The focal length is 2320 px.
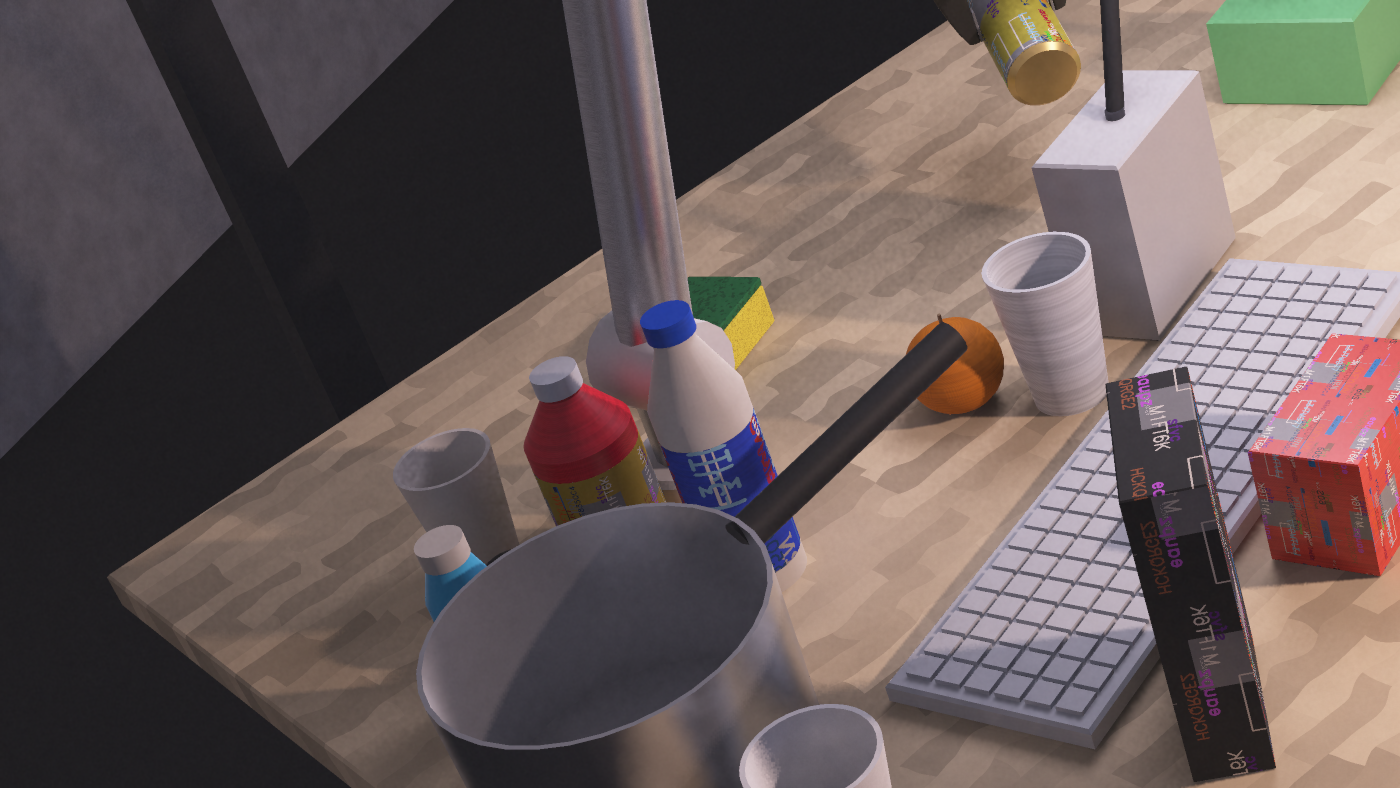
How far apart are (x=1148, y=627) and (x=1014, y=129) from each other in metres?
0.649

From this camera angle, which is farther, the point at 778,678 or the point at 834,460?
the point at 834,460

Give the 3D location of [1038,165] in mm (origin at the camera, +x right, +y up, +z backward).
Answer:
(214, 144, -1467)

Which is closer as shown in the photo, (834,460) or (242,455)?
(834,460)

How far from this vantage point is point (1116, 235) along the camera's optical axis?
146.4 cm

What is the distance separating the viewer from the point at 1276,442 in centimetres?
124.6

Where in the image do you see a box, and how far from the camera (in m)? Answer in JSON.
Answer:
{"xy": [1188, 574], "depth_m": 1.091}

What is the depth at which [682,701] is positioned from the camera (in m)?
1.155

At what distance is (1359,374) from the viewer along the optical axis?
1273 mm

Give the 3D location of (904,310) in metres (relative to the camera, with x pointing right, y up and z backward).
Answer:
(0.143, 0.059, -1.631)

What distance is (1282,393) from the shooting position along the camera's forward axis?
138.7 centimetres

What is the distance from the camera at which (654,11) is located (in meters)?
4.806

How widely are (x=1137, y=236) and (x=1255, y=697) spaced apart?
0.413m

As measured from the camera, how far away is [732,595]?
4.329 ft

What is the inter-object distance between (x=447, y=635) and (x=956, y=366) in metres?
0.381

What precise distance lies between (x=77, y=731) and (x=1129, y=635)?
7.562ft

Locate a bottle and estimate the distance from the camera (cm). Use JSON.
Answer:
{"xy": [710, 429], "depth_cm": 133.7}

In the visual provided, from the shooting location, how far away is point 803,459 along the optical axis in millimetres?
1284

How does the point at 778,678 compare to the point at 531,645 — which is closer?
the point at 778,678
